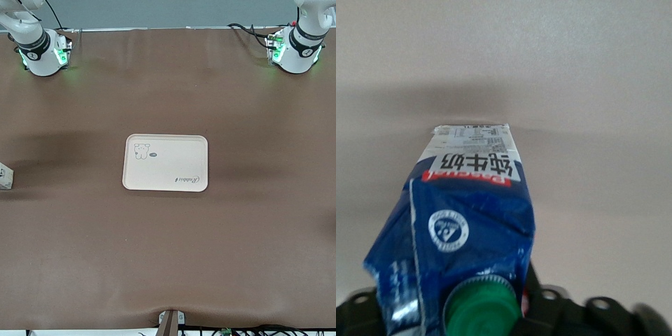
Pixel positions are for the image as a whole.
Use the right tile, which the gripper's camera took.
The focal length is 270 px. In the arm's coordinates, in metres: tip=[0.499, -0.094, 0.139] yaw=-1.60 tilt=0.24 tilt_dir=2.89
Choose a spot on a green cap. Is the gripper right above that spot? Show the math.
Green cap: at (481, 308)
Spot straight below the gripper: (476, 180)
Offset right in the image ≈ 0.014 m
Offset up in the image ≈ 0.035 m, after correcting for the viewing angle (in raw pixels, the point is below the landing spot)
Image right, in the arm's axes = (cos(yaw), sin(yaw)) = (cos(-1.60), sin(-1.60)) = (-0.029, -1.000)
Image up, in the arm's axes = (-sin(yaw), cos(yaw)) = (1.000, -0.029)
Move = offset right × image right + offset up × image up = 0.014 × (-0.029, -1.000) + 0.035 × (1.000, -0.029) = (0.035, -0.015) m
Target = tip + move = (0.499, -0.094) + (0.035, -0.015) = (0.534, -0.109) m
Length of the move = √(0.035² + (-0.015)²) = 0.038 m
Lined up (within 0.02 m)? 0.038 ≥ 0.02, so no
